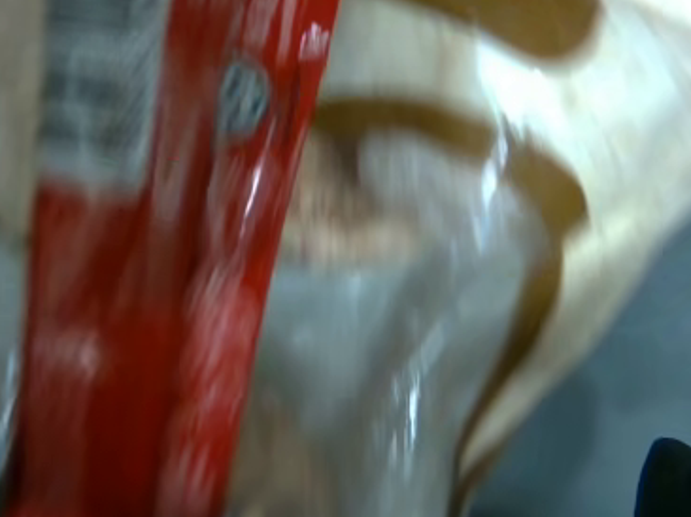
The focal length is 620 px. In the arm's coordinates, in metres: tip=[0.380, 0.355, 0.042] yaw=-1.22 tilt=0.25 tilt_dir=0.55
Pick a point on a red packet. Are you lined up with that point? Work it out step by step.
Red packet: pixel (193, 0)
Where the gripper would land: (299, 449)
Error right in the picture ≈ -0.017 m
Error up in the picture ≈ 0.071 m
Picture right, in the arm's axes = (cos(yaw), sin(yaw)) = (cos(-1.22), sin(-1.22)) = (0.344, -0.939)
Picture up, in the arm's axes = (-sin(yaw), cos(yaw)) = (0.939, 0.344)
Move = error right × picture right + error up × picture up = -0.017 × (0.344, -0.939) + 0.071 × (0.939, 0.344) = (0.061, 0.040) m
Target = tip + move = (0.380, 0.355) + (0.061, 0.040) = (0.441, 0.395) m
Distance to move = √(0.061² + 0.040²) = 0.073 m
Lined up (within 0.02 m)? 0.073 ≥ 0.02, so no
